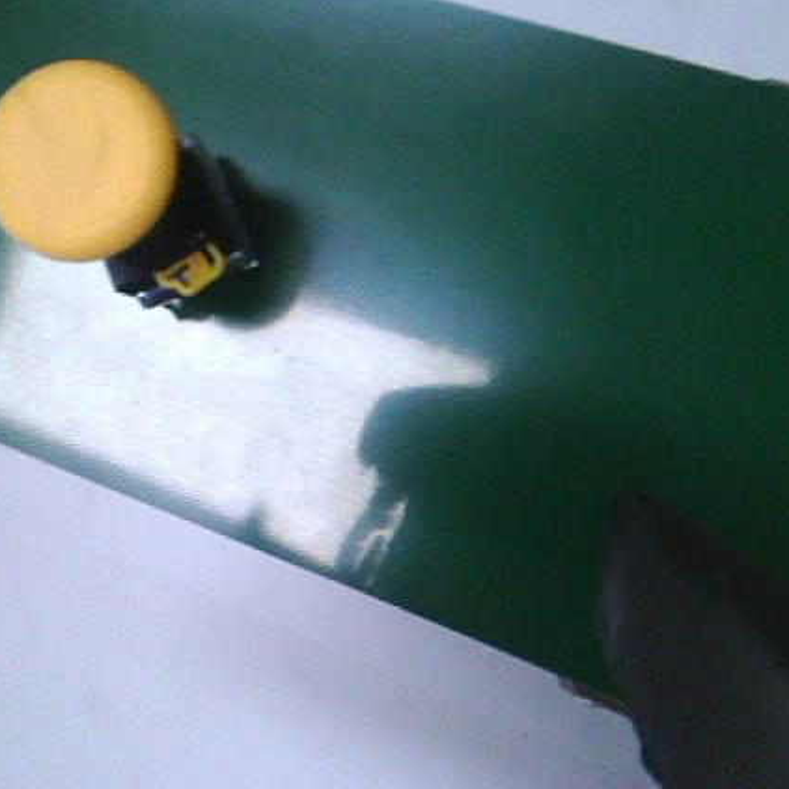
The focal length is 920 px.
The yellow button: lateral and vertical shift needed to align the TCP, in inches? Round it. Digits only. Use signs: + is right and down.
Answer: [-2, -2]
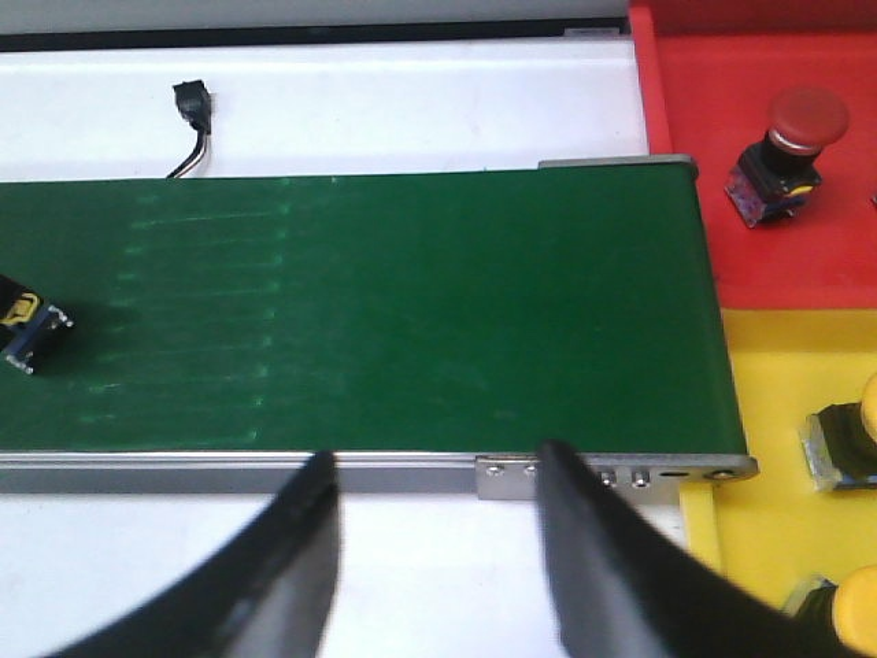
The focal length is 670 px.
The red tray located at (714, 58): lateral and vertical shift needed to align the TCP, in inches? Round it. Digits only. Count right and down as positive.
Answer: [7, -3]
